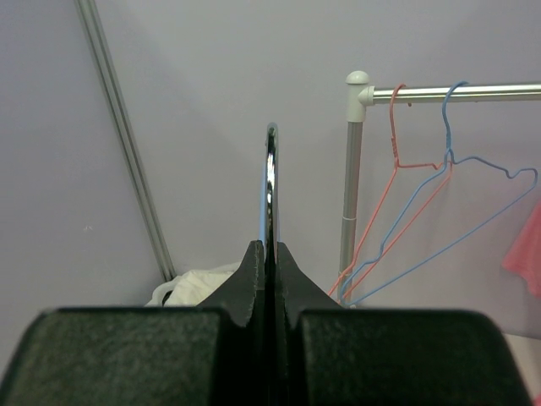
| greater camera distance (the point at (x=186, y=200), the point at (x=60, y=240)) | point at (x=186, y=200) |
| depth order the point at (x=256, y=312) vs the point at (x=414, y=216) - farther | point at (x=414, y=216) |
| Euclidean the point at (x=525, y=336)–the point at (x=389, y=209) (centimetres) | 39.5 |
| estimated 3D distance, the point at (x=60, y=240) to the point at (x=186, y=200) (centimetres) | 31.1 |
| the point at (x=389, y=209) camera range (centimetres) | 69.3 |
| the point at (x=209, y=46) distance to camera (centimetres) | 69.7 |
